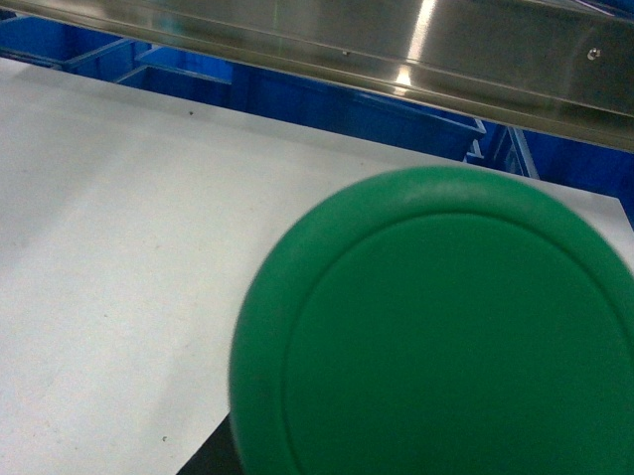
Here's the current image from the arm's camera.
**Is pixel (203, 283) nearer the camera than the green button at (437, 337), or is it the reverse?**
green button at (437, 337)

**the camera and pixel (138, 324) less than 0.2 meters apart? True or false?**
false

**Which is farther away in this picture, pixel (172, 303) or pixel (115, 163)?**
pixel (115, 163)

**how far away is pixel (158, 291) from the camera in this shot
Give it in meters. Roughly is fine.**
0.31

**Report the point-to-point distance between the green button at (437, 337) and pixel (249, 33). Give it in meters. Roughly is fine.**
0.39

